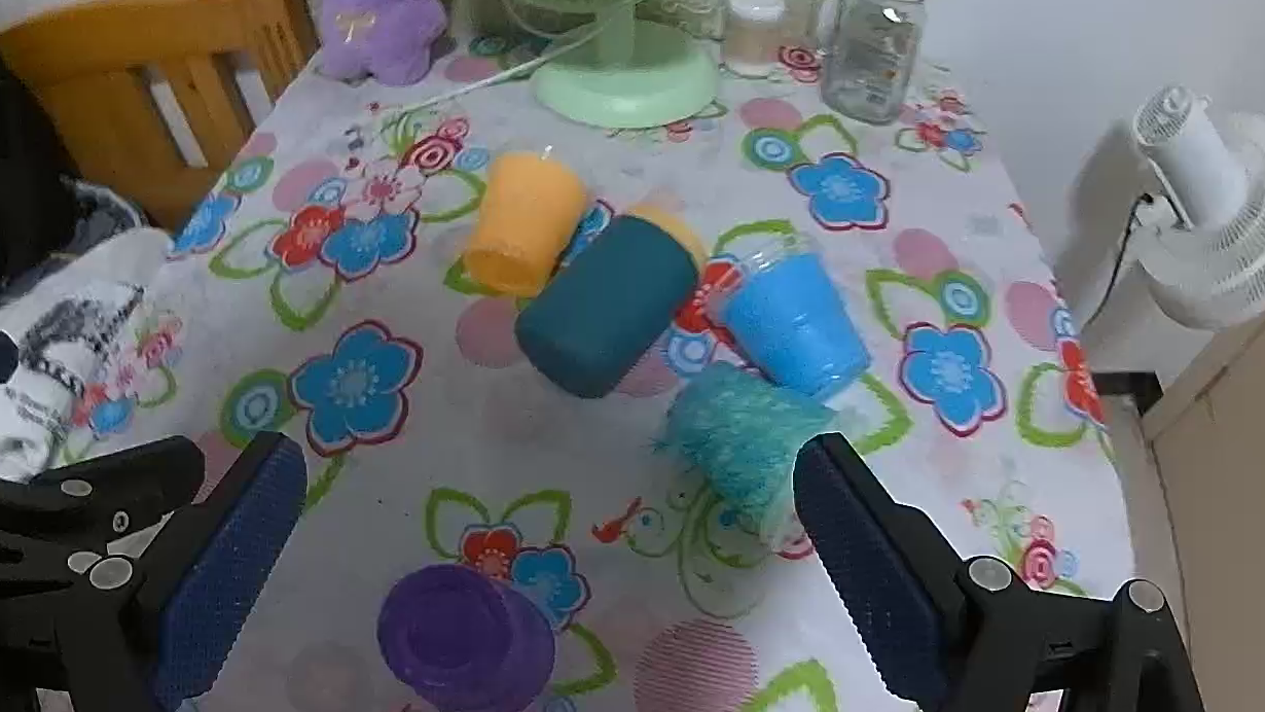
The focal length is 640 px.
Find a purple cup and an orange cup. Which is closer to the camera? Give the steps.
Purple cup: at (459, 634), depth ≈ 20.2 cm
Orange cup: at (533, 207), depth ≈ 38.5 cm
Comparison: 20.2 < 38.5
Closer: purple cup
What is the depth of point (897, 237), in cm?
41.8
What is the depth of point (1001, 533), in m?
0.264
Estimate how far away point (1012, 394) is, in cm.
31.9
